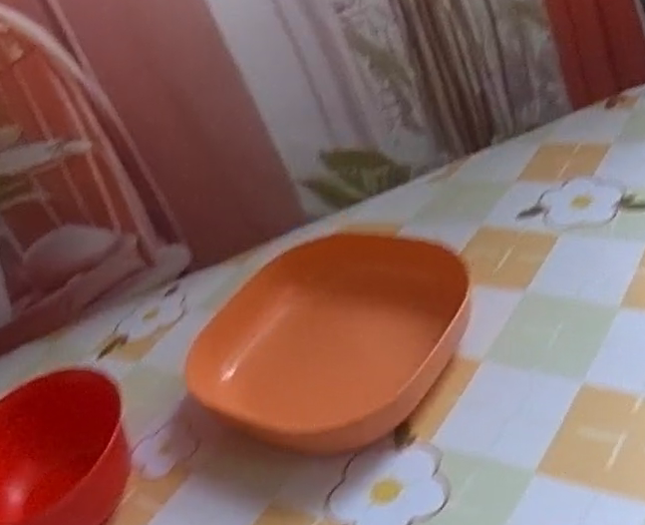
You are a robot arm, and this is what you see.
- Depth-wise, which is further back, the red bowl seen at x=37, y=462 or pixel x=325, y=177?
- pixel x=325, y=177
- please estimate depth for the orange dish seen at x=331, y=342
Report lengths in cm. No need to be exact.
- 43 cm
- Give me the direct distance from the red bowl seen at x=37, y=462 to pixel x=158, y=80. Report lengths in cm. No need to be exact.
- 34 cm
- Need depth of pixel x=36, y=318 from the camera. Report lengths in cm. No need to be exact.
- 66 cm
